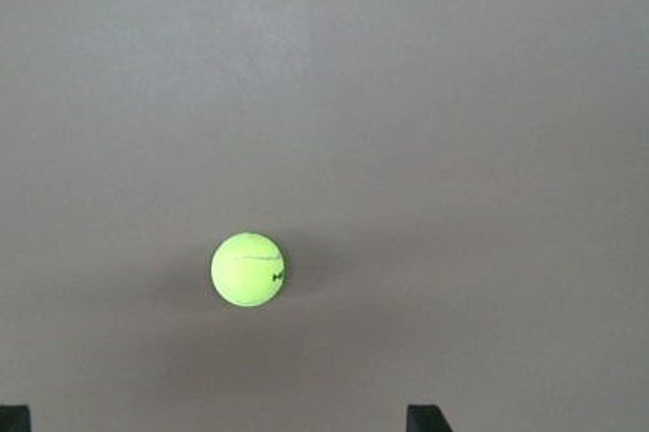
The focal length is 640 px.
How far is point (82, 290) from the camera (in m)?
0.61
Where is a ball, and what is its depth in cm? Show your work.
Location: (246, 262)
Endpoints: (248, 233), (248, 306)
Size in pixels = 306 − 233 = 73 px
Physical size ≈ 6.5 cm
Depth = focal length × physical size / size in pixels = 640 × 6.5 / 73 = 57.0 cm
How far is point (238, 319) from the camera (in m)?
0.61
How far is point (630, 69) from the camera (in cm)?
59.4
